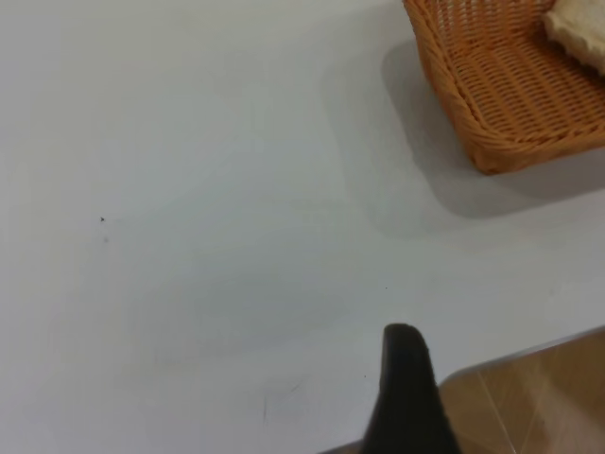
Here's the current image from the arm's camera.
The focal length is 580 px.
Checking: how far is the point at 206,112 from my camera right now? Estimated at 54.2 centimeters.
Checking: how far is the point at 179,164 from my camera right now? Estimated at 51.6 centimeters.
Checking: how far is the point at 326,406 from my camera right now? Estimated at 41.4 centimeters.
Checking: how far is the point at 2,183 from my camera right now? Estimated at 51.1 centimeters.
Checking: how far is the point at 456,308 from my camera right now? Estimated at 44.6 centimeters.
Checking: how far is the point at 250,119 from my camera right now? Estimated at 53.7 centimeters.
